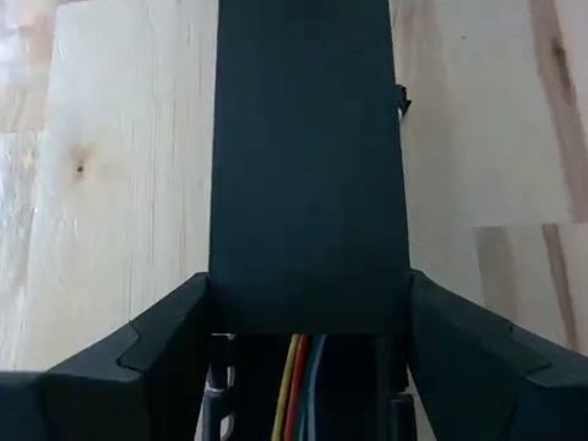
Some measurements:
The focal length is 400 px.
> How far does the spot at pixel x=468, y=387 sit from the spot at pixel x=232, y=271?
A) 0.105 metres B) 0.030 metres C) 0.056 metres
C
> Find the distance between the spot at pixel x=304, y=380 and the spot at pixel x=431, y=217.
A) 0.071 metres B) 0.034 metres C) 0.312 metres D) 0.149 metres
A
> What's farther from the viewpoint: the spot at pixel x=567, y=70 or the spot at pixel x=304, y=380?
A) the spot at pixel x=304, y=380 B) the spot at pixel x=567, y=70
B
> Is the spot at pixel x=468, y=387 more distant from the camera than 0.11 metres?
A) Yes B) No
B
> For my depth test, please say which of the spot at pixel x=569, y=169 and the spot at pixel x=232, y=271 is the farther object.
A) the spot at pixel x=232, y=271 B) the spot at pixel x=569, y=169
B
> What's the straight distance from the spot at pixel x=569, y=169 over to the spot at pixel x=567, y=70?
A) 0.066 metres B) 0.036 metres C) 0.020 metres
B
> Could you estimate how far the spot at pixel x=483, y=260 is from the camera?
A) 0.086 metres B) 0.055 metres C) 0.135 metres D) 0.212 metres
C
